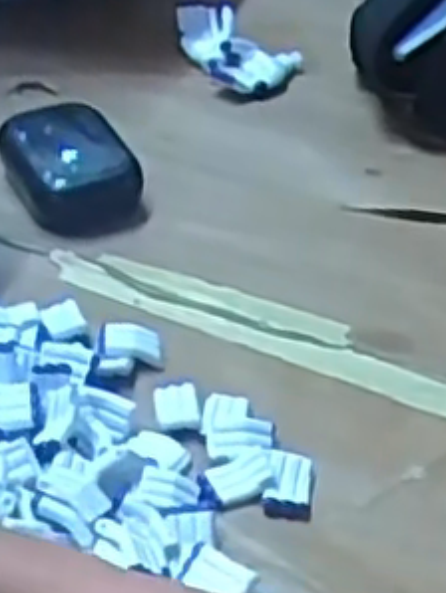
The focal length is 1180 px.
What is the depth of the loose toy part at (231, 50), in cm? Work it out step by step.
Edge pixels: (176, 7), (288, 84)
Actual size ≈ 7.4 cm
Size in pixels = √((288 - 176)² + (84 - 7)²) = 136 px
Distance = focal length · actual size / size in pixels = 1180 · 7.4 / 136 = 64.2 cm
